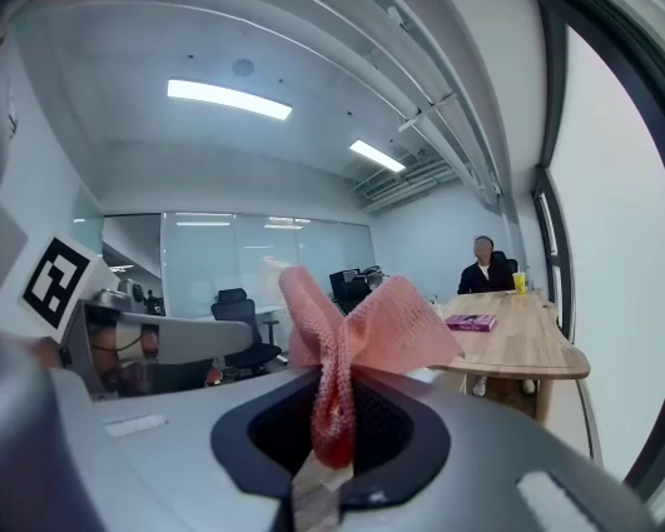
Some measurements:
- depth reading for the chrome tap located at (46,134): not in frame
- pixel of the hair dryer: not in view
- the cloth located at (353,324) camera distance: 0.11 m
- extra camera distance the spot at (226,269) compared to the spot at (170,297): 0.54 m
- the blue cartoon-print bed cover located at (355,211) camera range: not in the image
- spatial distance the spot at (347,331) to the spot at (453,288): 4.16 m
